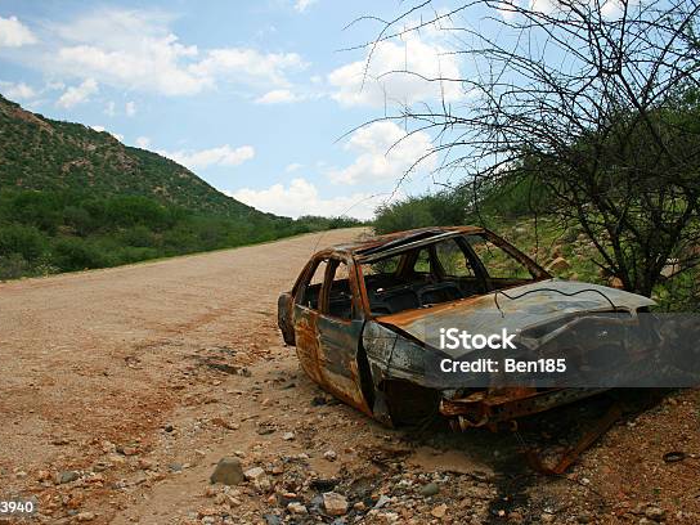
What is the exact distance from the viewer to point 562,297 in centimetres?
514

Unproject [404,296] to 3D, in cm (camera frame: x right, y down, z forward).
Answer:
(55, 34, 696)

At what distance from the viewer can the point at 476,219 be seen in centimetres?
762

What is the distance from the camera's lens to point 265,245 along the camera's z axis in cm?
2990

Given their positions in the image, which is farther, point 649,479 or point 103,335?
point 103,335

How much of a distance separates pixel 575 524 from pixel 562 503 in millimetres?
214

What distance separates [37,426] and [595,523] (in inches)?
168

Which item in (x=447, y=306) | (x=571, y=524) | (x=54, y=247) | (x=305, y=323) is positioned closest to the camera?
(x=571, y=524)

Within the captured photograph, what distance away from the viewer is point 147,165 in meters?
71.4

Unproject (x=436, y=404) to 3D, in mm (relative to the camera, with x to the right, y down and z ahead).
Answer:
(625, 1024, 5024)

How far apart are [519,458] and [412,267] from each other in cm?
314

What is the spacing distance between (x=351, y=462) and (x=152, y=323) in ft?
18.6

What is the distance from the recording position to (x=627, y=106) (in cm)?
542

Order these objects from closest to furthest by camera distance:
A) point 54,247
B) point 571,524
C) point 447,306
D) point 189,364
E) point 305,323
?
point 571,524 → point 447,306 → point 305,323 → point 189,364 → point 54,247

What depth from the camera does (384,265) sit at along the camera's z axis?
12747 millimetres

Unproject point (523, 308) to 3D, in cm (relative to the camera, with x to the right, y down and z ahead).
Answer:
(123, 33, 497)

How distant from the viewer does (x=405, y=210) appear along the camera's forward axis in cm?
2327

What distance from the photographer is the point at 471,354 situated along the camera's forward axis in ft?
14.3

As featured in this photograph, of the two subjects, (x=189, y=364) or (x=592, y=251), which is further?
(x=592, y=251)

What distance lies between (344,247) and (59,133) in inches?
2495

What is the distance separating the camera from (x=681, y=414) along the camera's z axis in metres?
4.87

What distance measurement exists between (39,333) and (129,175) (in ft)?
194

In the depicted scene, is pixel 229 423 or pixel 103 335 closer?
pixel 229 423
